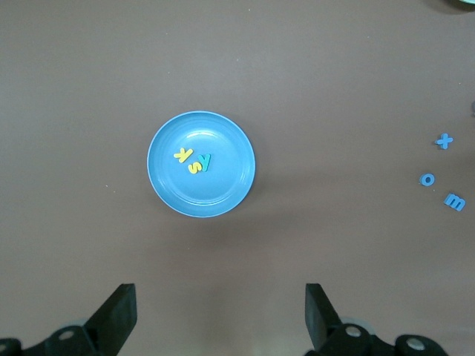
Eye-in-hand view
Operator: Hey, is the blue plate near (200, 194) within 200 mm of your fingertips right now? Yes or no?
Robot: No.
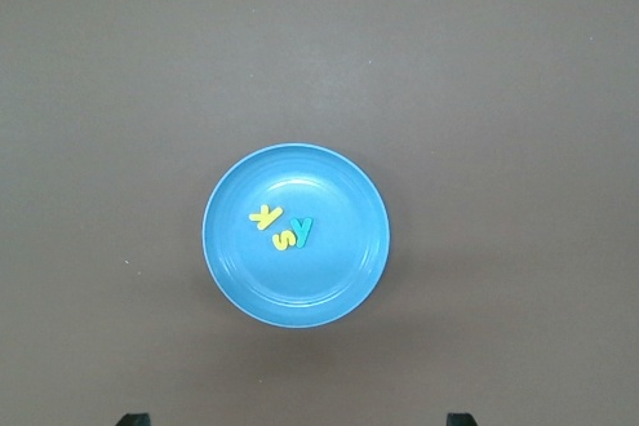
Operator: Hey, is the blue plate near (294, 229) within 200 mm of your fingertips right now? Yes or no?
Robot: No.
